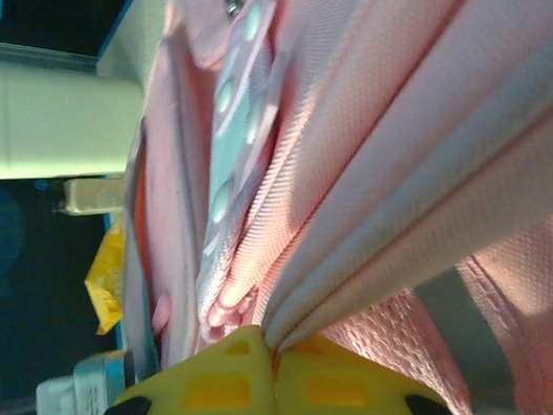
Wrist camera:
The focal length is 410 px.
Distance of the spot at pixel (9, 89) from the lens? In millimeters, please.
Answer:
~423 millimeters.
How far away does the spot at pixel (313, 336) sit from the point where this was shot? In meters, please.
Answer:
~0.084 meters.
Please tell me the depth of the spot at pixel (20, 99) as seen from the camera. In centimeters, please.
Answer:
~43.0 centimeters.
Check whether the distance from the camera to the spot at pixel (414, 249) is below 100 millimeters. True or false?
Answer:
True.
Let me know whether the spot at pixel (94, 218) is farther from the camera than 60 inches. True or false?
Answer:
False.
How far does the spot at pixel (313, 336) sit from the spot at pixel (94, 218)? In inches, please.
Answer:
~28.3 inches.
